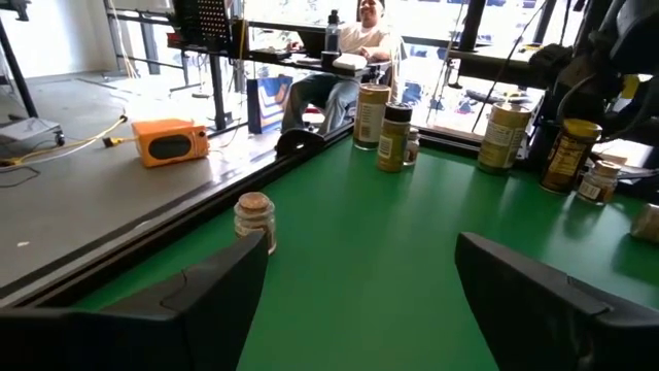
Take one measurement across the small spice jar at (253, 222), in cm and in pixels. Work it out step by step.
Real size ≈ 3.8 cm
Edge pixels: (234, 224), (273, 222)
Size in the image = √((273 − 234)² + (224 − 222)²) = 39 px
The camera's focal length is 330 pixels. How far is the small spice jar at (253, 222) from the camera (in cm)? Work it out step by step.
Depth = focal length × real size ÷ size in the image = 330 × 3.8 ÷ 39 = 32.2 cm
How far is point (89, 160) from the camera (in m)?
2.263
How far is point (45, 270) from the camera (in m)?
1.370
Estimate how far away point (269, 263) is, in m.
0.337
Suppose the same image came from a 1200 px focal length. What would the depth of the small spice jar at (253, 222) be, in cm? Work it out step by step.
Depth = focal length × real size ÷ size in the image = 1200 × 3.8 ÷ 39 = 116.9 cm
